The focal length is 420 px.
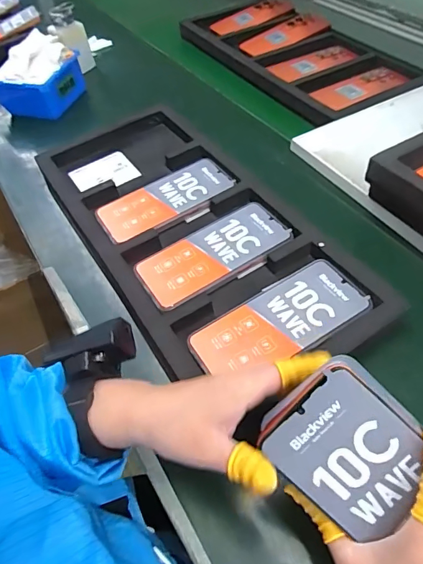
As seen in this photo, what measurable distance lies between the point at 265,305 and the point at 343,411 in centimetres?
17.9

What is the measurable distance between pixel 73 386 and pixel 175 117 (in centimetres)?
47.0

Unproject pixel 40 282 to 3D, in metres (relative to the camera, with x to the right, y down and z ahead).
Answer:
(-0.330, 0.001, 0.815)

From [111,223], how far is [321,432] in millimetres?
368

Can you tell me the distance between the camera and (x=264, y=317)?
0.417 m

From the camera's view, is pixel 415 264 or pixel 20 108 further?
pixel 20 108

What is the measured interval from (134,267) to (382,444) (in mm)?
313

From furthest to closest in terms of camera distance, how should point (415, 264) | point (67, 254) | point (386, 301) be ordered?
point (67, 254) > point (415, 264) > point (386, 301)

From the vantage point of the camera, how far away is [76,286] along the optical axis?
0.494 meters

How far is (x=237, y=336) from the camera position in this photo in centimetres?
40.7

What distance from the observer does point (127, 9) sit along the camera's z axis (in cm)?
134.0

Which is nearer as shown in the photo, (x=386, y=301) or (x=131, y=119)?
(x=386, y=301)

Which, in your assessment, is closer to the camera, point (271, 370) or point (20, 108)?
point (271, 370)

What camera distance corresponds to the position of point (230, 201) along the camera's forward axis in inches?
20.56

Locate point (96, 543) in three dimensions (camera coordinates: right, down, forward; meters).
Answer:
(-0.069, 0.155, 0.252)

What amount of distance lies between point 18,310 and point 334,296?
631mm

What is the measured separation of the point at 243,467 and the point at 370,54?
2.505 feet

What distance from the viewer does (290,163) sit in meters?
0.589

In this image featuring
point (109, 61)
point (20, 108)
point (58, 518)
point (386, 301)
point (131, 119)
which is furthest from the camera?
point (109, 61)

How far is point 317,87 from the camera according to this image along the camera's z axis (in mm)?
698

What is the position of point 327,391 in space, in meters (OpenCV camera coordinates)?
(0.070, 0.066, 0.255)

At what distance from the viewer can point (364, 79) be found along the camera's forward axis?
71.4 cm

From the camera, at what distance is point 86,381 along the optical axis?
32.4 centimetres
